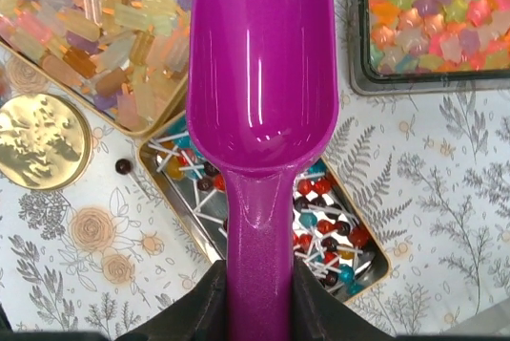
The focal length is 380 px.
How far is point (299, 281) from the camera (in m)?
0.116
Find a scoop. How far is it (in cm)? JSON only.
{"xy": [261, 97], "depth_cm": 16.1}
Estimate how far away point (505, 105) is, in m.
0.324
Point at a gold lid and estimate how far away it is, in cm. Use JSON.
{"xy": [39, 135], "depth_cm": 31.8}
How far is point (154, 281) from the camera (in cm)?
33.8
